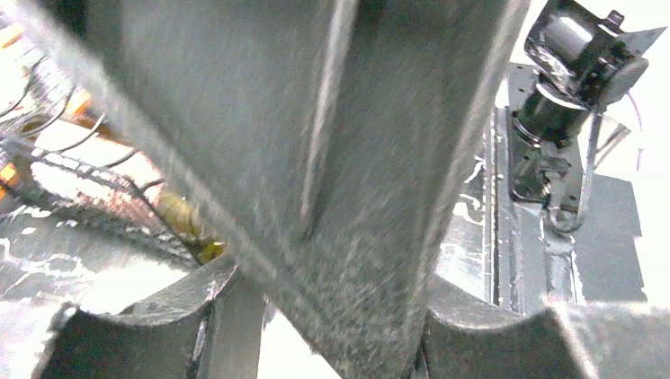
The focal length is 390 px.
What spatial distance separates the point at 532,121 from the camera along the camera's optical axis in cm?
39.6

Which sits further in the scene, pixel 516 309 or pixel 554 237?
pixel 554 237

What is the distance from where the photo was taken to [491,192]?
380 mm

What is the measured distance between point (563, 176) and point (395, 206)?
386 millimetres

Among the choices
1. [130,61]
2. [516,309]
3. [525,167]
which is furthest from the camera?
[525,167]

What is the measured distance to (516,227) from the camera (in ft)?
1.180

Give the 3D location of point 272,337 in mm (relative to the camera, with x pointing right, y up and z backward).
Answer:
(-15, -36, -95)

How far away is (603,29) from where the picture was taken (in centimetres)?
29.1

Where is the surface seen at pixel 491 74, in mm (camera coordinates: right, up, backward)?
(20, 14, -49)

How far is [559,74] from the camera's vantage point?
0.329m

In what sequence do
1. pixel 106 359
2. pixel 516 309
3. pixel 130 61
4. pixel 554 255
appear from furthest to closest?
pixel 554 255 → pixel 516 309 → pixel 130 61 → pixel 106 359

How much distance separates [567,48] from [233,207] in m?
0.345

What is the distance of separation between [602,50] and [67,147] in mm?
423

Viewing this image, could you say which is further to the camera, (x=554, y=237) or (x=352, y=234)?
(x=554, y=237)

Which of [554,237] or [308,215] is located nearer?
[308,215]

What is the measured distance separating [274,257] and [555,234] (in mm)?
360

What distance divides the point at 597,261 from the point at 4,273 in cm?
51.8

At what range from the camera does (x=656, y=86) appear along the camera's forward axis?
0.466m

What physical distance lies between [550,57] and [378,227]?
344 mm

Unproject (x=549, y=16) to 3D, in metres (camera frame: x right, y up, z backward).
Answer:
(0.176, 0.142, -0.321)

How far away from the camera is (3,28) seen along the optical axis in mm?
492

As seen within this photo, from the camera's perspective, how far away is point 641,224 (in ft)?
1.182

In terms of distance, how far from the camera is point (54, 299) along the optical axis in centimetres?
31.6
